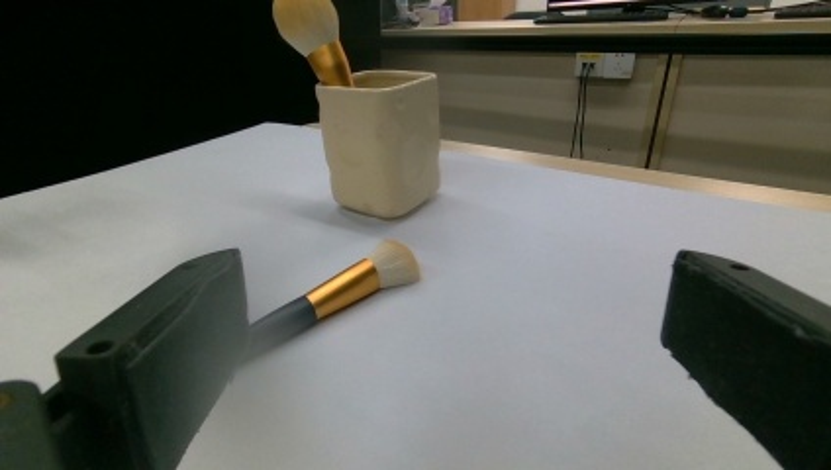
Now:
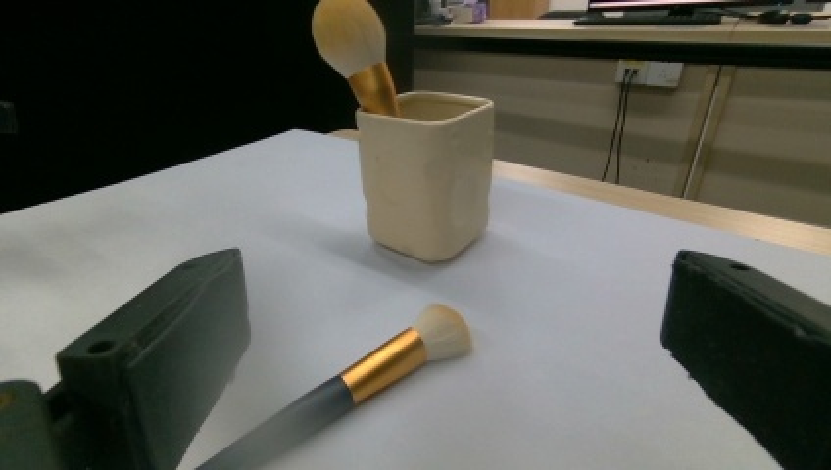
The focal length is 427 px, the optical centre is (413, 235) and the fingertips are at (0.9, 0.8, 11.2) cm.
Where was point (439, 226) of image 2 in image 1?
[393, 183]
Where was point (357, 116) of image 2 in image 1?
[317, 90]
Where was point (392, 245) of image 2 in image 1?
[354, 206]
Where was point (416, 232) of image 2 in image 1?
[373, 190]
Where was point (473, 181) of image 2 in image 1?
[421, 142]
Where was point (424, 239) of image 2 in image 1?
[380, 196]
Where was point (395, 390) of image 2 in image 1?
[352, 310]
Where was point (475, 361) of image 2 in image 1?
[423, 288]
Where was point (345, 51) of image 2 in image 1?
[304, 33]
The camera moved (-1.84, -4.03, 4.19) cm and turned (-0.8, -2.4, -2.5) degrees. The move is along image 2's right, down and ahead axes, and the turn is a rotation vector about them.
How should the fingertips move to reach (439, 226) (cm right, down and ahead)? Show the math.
In image 1: (393, 183)
Lens distortion: small
With the camera's turn undone = (393, 183) rotated by (0.8, 2.4, 2.5) degrees = (413, 177)
Shift in y = 177 − 226 = -49 px
Pixels from centre = 177 − 235 = -58 px
Depth = (focal length × move down − pixels from centre × move ahead) / shift = (427 × (-4.03) − (-58) × 4.19) / (-49) = (-1720.81 − (-243.02)) / (-49) = -1477.79 / (-49) = 30.2 cm
Right of the camera = (x − centre x) × depth / focal length = (439 − 413) × 30.2 / 427 = 1.8 cm
Down from the camera = (y − centre y) × depth / focal length = (226 − 235) × 30.2 / 427 = -0.6 cm
From the fingertips = (right, down, depth) − fingertips = (1.8, -0.6, 30.2) − (0.9, 0.8, 11.2) = (0.9, -1.4, 19.0) cm
Would the fingertips close on that exact spot? no
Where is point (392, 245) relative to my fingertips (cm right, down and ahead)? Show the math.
In image 1: (354, 206)
Lens distortion: small
With the camera's turn undone = (354, 206) rotated by (0.8, 2.4, 2.5) degrees = (374, 198)
Shift in y = 198 − 245 = -47 px
Pixels from centre = 198 − 235 = -37 px
Depth = (focal length × move down − pixels from centre × move ahead) / shift = (427 × (-4.03) − (-37) × 4.19) / (-47) = (-1720.81 − (-155.03)) / (-47) = -1565.78 / (-47) = 33.3 cm
Right of the camera = (x − centre x) × depth / focal length = (392 − 413) × 33.3 / 427 = -1.6 cm
Down from the camera = (y − centre y) × depth / focal length = (245 − 235) × 33.3 / 427 = 0.8 cm
From the fingertips = (right, down, depth) − fingertips = (-1.6, 0.8, 33.3) − (0.9, 0.8, 11.2) = (-2.5, 0.0, 22.1) cm
Would the fingertips close on that exact spot? no
